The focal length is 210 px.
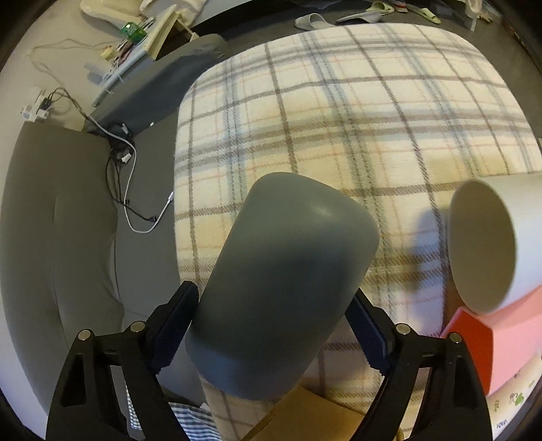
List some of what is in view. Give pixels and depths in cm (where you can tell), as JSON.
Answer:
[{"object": "grey-blue cup", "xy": [278, 285], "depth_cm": 7.4}, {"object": "pink box", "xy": [488, 342]}, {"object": "white cup", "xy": [488, 247]}, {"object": "plaid-covered table", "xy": [339, 112], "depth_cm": 13.4}]

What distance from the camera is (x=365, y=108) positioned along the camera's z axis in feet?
0.418

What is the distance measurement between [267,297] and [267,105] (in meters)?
0.153

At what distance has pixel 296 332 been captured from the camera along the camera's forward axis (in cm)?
7.6

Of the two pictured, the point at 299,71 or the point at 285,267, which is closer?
the point at 285,267

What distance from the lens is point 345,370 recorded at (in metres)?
0.116

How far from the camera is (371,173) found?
0.124 meters

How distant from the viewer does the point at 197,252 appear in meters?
0.165

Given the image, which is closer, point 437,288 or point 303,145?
point 437,288

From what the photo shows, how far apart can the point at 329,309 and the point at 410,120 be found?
144mm

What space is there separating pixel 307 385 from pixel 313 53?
0.288 meters

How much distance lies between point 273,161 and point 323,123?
4.8 centimetres

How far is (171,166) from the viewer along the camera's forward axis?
0.462 meters

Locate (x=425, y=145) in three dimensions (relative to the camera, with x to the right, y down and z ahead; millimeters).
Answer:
(110, -59, 110)

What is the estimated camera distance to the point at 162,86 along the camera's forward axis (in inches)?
15.87

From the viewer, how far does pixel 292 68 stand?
0.496ft

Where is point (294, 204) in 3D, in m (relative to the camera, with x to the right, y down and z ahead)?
(0.009, -0.008, 0.073)
